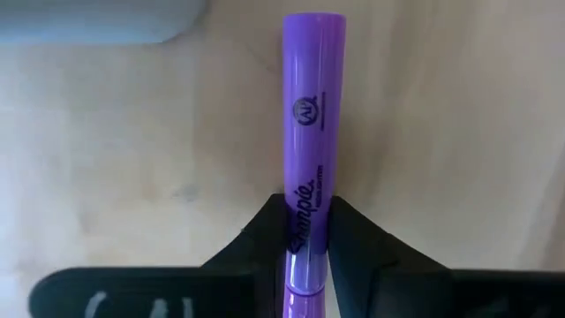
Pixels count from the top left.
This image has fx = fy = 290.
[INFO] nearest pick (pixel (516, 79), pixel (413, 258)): pixel (413, 258)
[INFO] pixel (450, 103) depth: 94 mm
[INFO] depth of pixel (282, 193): 103 mm
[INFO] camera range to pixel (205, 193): 101 mm
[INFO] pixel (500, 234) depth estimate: 108 mm
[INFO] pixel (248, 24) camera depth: 87 mm
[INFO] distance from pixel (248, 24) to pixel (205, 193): 58 mm
